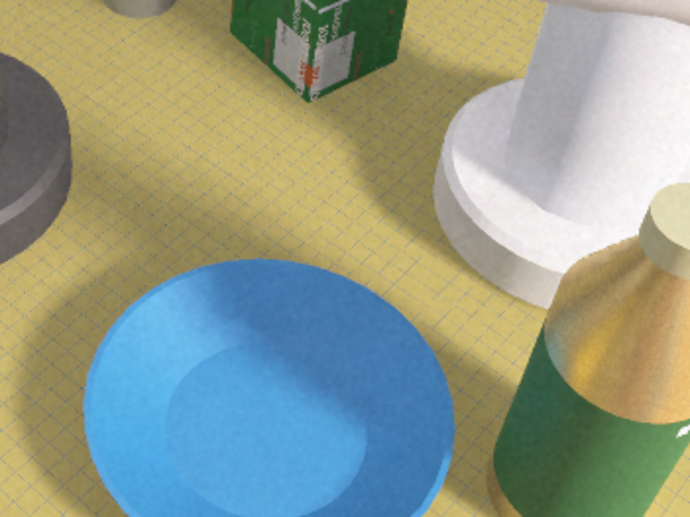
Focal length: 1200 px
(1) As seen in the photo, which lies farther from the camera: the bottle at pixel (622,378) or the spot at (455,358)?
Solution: spot at (455,358)
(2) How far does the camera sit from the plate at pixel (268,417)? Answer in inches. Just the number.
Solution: 20.6
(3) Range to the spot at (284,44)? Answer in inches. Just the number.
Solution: 25.6
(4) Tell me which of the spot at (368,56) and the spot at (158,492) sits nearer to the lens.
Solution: spot at (158,492)
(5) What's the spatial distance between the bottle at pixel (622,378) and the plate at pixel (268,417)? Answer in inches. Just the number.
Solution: 6.6
